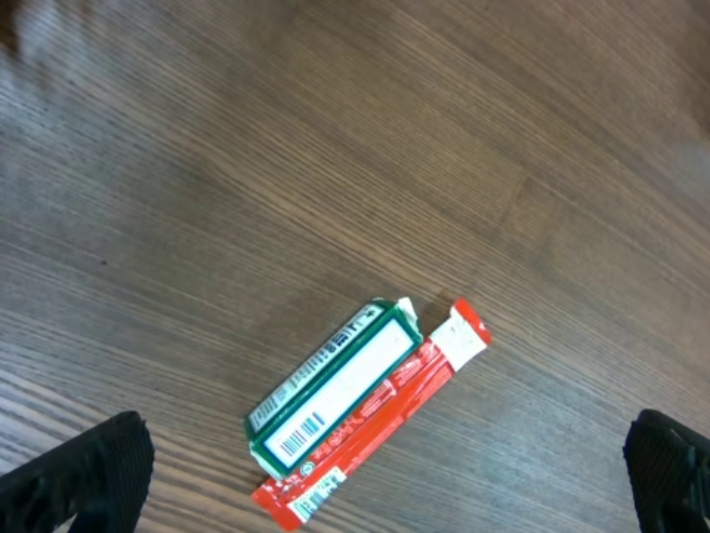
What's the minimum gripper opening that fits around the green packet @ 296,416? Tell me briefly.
The physical width of the green packet @ 296,416 comes out to 0.034 meters.
